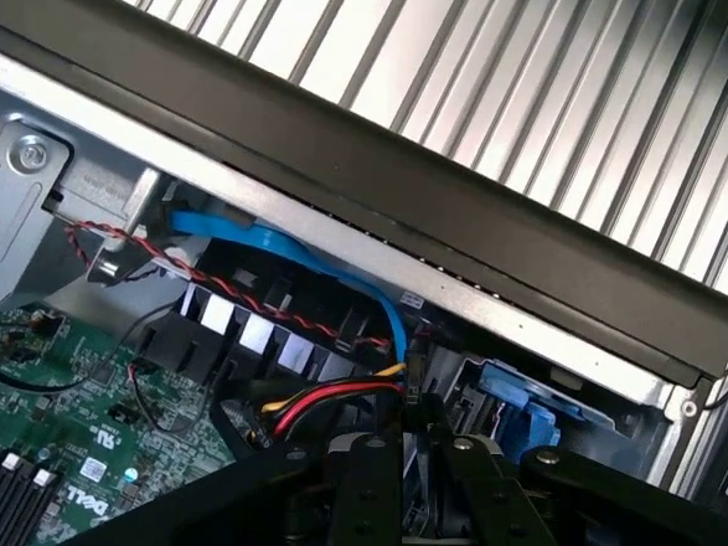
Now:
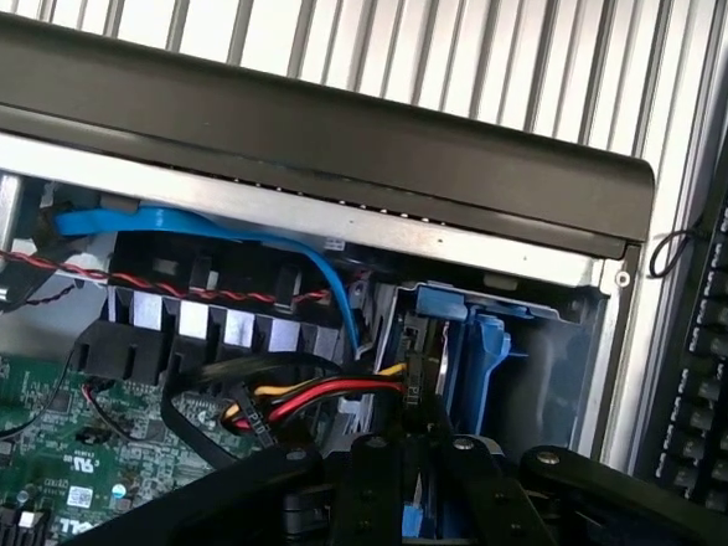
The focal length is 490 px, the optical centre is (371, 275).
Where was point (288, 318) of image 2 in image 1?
[345, 356]
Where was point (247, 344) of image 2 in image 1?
[299, 369]
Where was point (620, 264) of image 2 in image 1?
[690, 394]
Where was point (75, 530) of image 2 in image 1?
[79, 500]
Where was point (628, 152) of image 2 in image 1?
[700, 277]
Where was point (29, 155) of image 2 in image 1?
[175, 157]
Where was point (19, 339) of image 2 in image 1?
[85, 305]
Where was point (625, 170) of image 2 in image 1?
[715, 307]
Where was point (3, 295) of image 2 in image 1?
[112, 271]
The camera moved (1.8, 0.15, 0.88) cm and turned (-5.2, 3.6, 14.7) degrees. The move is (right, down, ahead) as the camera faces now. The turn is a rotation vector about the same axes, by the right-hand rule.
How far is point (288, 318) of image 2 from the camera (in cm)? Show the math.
In image 1: (345, 356)
Lens distortion: small
With the camera's turn undone = (345, 356) rotated by (5.2, -3.6, -14.7) degrees = (330, 319)
Parallax in x = 330 - 288 = 42 px
Pixels from centre = 330 - 371 = -41 px
Depth = (focal length * move right - pixels from centre * move ahead) / parallax = (490 * 1.8 - (-41) * 0.88) / 42 = (882 - (-36.08)) / 42 = 918.08 / 42 = 21.9 cm
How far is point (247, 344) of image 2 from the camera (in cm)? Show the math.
In image 1: (299, 369)
Lens distortion: small
With the camera's turn undone = (299, 369) rotated by (5.2, -3.6, -14.7) degrees = (289, 344)
Parallax in x = 289 - 247 = 42 px
Pixels from centre = 289 - 371 = -82 px
Depth = (focal length * move right - pixels from centre * move ahead) / parallax = (490 * 1.8 - (-82) * 0.88) / 42 = (882 - (-72.16)) / 42 = 954.16 / 42 = 22.7 cm
